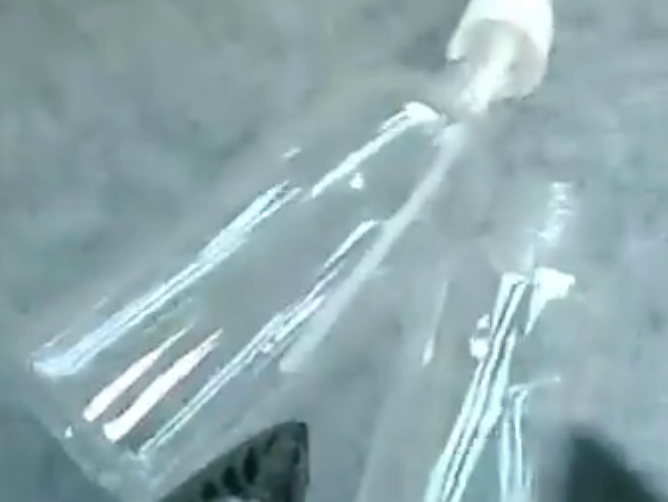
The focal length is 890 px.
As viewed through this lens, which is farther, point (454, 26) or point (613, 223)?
point (454, 26)

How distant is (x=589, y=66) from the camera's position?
0.746ft

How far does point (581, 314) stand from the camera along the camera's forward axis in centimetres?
19.0

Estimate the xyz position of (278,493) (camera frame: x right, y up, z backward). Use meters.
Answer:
(-0.007, -0.029, -0.108)

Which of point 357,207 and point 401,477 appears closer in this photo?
point 401,477

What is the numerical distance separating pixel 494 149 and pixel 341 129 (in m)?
0.036

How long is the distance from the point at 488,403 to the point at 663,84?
103 millimetres

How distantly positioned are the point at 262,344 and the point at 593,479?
3.38 inches

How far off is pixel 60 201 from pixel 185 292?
0.034m

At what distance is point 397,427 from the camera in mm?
174

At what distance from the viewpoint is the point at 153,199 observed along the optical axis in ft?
0.643

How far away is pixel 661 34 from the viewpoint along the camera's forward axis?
236 mm

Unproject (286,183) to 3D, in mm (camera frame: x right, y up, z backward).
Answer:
(-11, 15, -201)

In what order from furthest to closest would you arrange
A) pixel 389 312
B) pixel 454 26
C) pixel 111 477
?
pixel 454 26, pixel 389 312, pixel 111 477

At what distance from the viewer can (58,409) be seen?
0.562 feet

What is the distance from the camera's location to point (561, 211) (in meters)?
0.202

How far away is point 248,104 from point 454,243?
5.9 centimetres

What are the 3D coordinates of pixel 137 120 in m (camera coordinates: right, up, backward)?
(-0.044, 0.029, -0.207)

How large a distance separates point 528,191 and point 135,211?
0.288 feet

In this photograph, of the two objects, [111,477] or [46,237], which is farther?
[46,237]

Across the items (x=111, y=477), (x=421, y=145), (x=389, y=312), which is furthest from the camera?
(x=421, y=145)

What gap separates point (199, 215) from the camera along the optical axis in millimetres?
195

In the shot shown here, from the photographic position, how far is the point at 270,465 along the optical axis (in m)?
0.112
